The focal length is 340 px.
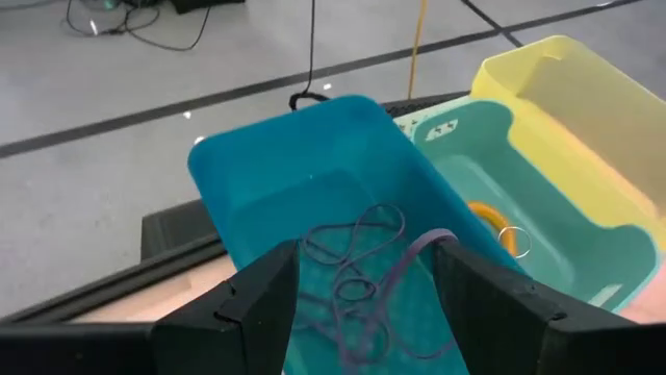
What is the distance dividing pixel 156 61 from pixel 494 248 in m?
1.98

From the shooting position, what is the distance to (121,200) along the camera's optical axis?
1.29 metres

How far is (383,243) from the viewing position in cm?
23.7

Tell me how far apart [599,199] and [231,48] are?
1.98m

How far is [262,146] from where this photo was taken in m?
0.21

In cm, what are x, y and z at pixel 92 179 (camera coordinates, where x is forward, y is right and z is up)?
(132.5, -96.8, 4.4)

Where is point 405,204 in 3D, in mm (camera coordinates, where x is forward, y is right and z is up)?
(232, 48, -9)

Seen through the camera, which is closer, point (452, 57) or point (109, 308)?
point (109, 308)

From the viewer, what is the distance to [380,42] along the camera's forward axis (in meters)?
2.09

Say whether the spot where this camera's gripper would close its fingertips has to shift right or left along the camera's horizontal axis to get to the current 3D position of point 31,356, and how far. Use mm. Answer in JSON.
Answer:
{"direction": "left", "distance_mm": 42}

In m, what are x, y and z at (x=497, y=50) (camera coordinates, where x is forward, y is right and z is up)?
(2.234, 1.084, 0.937)

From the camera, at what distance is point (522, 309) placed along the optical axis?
0.06m

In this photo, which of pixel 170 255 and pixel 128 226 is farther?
pixel 128 226

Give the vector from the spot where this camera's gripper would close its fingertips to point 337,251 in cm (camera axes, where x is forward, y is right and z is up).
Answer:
(12.1, -0.9, -2.2)

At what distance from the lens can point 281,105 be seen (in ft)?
5.51

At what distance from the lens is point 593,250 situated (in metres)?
0.23

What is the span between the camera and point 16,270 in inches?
43.60

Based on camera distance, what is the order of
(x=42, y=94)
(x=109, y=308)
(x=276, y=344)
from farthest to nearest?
(x=42, y=94) → (x=109, y=308) → (x=276, y=344)

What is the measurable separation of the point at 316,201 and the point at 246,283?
18.0cm

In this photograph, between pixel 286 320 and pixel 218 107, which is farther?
pixel 218 107

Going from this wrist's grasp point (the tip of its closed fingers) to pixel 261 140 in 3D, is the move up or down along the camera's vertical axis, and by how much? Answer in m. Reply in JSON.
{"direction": "up", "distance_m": 0.050}

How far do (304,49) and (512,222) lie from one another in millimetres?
1910

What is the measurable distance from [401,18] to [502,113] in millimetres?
2322

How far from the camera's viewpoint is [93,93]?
5.144 ft

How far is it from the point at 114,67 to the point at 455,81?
72.79 inches

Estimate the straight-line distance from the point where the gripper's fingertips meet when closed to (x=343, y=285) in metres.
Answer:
0.12

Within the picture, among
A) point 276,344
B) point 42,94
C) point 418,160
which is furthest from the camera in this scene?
point 42,94
